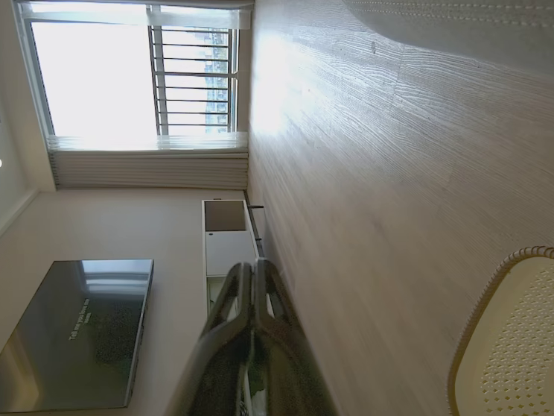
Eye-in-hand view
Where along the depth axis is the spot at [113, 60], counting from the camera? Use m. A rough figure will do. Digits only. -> 3.2
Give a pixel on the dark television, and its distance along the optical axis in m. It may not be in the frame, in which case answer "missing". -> [72, 335], 1.9m
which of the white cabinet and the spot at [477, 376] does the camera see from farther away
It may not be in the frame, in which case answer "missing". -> white cabinet
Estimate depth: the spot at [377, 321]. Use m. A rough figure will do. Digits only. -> 1.1
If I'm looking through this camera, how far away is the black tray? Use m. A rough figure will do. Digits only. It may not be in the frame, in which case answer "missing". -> missing
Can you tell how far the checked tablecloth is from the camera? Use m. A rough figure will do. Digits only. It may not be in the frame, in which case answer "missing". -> missing
